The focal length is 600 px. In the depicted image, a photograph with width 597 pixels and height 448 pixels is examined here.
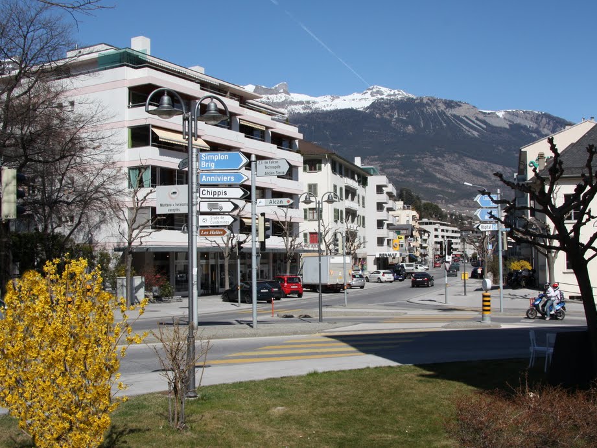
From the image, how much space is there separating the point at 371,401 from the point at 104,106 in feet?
126

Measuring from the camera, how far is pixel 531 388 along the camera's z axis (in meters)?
9.24

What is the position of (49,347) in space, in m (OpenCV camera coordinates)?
(-2.19, 1.08, 5.25)

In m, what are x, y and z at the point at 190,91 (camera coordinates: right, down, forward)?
(-8.06, -9.91, 44.69)

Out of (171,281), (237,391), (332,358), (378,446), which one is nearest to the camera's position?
(378,446)

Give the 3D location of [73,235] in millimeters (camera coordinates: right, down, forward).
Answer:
(-15791, 774, 41904)

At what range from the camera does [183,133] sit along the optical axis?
11.6 m

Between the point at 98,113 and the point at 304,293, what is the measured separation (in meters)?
23.1

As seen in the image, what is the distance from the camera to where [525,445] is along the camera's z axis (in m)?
6.12

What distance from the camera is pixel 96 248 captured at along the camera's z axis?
42.0 metres

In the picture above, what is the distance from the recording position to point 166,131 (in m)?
42.3

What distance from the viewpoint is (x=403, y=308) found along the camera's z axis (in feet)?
116

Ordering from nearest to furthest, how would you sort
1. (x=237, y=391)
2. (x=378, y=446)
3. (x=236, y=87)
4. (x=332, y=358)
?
1. (x=378, y=446)
2. (x=237, y=391)
3. (x=332, y=358)
4. (x=236, y=87)

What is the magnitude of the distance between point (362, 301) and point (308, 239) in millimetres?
29551

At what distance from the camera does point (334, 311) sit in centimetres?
3084

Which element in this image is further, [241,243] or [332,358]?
[241,243]

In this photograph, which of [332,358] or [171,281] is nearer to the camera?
[332,358]

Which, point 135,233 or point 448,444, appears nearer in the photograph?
point 448,444

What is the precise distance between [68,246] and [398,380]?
32018mm

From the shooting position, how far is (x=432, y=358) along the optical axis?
13762mm

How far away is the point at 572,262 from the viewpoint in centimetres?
855

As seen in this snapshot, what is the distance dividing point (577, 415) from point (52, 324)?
5.71 m

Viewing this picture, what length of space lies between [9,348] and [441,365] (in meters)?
9.14
